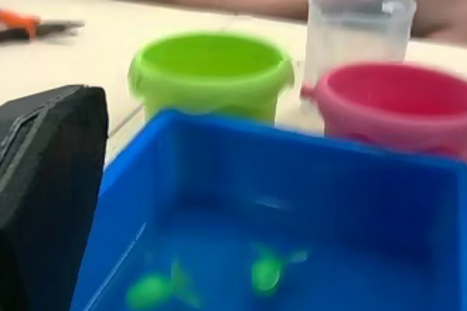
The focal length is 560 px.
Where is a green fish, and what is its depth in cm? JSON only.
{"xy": [153, 290], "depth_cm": 29.5}
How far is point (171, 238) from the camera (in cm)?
33.7
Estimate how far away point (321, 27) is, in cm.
44.1
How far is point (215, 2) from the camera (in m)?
0.823
